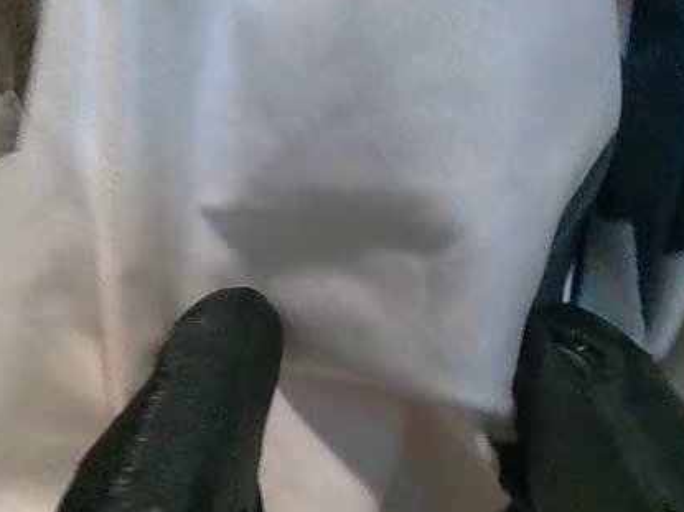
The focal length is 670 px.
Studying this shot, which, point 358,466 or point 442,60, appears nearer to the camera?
point 442,60

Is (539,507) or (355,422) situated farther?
(355,422)

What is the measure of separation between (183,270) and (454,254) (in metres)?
0.041

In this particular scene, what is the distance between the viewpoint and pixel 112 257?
0.100m

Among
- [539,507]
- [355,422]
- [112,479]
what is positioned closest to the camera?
[112,479]

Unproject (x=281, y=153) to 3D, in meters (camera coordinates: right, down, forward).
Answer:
(-0.008, -0.014, 0.092)

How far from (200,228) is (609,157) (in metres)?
0.058

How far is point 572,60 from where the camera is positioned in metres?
0.081

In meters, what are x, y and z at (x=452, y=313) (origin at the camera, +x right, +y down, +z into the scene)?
(0.014, 0.007, 0.085)

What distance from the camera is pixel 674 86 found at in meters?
0.085

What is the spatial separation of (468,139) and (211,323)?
1.55 inches

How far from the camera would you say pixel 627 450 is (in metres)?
0.066

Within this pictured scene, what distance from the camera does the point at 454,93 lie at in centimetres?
7.8

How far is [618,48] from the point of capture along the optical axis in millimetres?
84

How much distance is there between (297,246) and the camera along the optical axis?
0.096 metres

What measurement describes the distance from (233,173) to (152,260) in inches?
0.73

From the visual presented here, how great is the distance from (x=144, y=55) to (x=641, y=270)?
2.99 inches

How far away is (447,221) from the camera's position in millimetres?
82

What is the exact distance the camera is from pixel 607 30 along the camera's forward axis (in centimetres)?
8.3

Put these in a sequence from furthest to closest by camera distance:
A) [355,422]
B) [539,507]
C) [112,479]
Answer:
[355,422], [539,507], [112,479]

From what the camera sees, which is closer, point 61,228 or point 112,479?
point 112,479

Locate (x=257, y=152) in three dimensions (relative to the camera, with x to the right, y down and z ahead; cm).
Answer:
(-1.2, -1.4, 9.3)

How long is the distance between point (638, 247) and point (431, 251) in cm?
3.2
